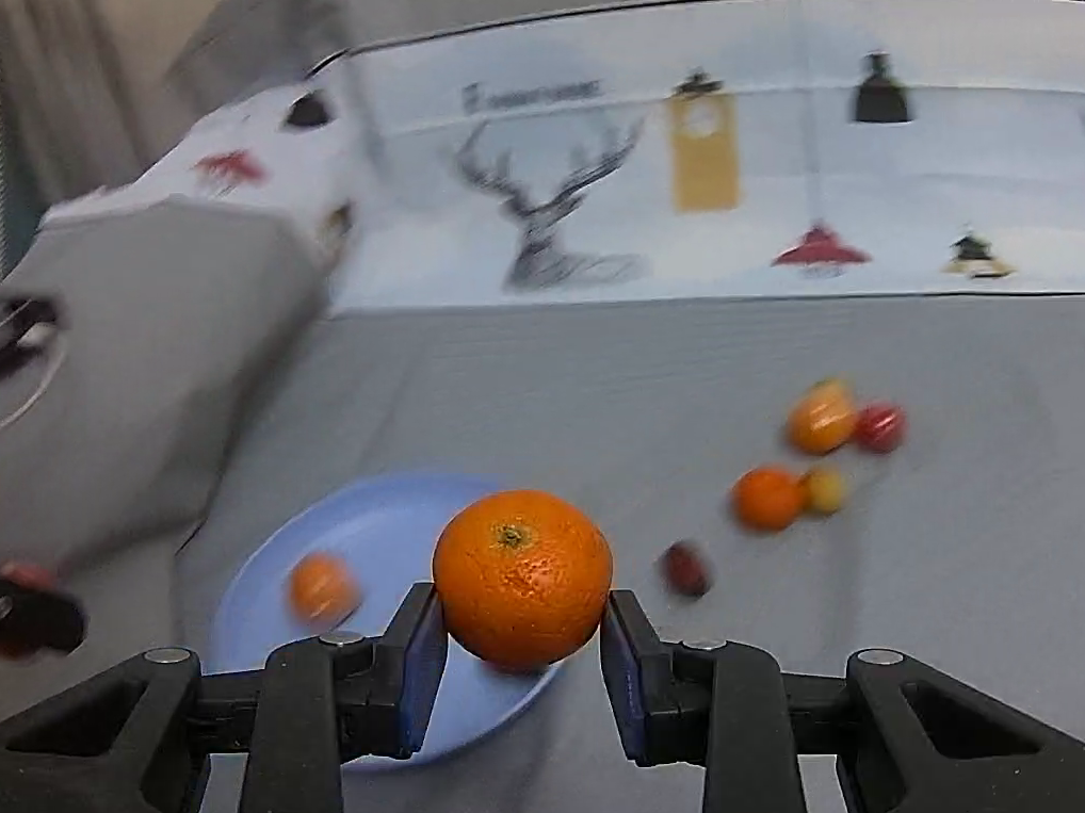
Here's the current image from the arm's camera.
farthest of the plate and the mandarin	the plate
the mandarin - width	0.031 m
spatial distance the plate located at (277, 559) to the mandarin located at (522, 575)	0.356 m
